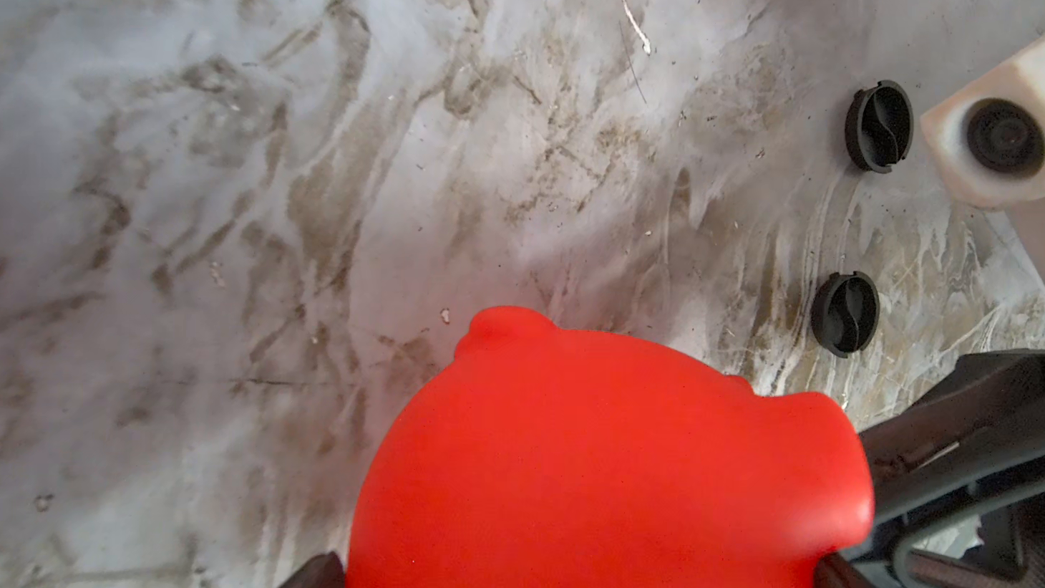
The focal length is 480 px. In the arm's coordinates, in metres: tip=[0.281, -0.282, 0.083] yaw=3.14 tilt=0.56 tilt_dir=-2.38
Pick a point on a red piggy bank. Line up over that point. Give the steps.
Red piggy bank: at (603, 511)
Going straight down, the gripper lands at: (579, 576)
Error right in the picture ≈ -0.002 m
Error up in the picture ≈ 0.020 m
Picture right, in the arm's axes = (cos(yaw), sin(yaw)) = (cos(3.14), sin(3.14)) = (-1.000, 0.002)
Picture up, in the arm's axes = (-sin(yaw), cos(yaw)) = (-0.002, -1.000)
Move = error right × picture right + error up × picture up = -0.002 × (-1.000, 0.002) + 0.020 × (-0.002, -1.000) = (0.002, -0.020) m
New position = tip + move = (0.281, -0.282) + (0.002, -0.020) = (0.283, -0.302) m
Distance to move = √(0.002² + (-0.020)²) = 0.02010 m
Lined up before moving (within 0.02 m)? 0.02010 ≥ 0.02, so no
